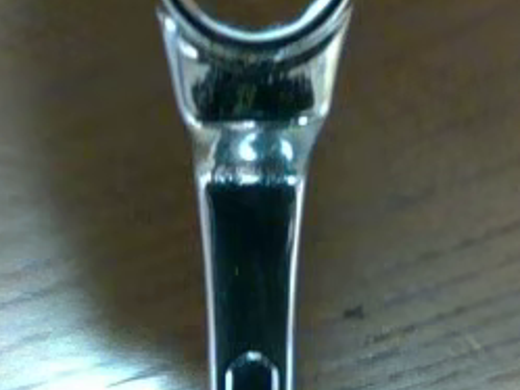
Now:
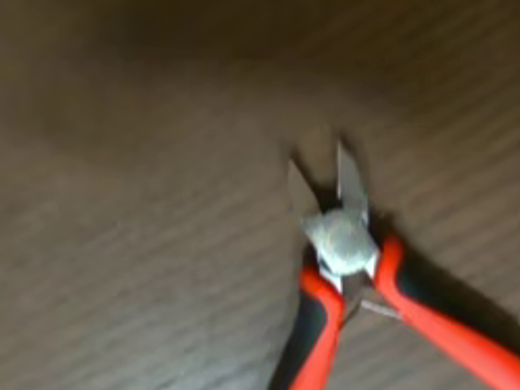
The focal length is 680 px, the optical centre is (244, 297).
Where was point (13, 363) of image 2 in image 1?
out of view
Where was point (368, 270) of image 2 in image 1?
out of view
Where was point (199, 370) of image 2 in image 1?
out of view
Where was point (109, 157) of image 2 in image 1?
out of view
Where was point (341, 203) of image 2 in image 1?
out of view
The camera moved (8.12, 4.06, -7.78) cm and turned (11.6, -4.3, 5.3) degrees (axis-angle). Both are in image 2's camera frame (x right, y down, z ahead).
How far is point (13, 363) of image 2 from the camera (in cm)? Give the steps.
Match in image 1: out of view, so can't triangulate
Depth ≈ 17.8 cm
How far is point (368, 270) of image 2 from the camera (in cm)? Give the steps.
Match in image 1: out of view, so can't triangulate
Depth ≈ 16.0 cm
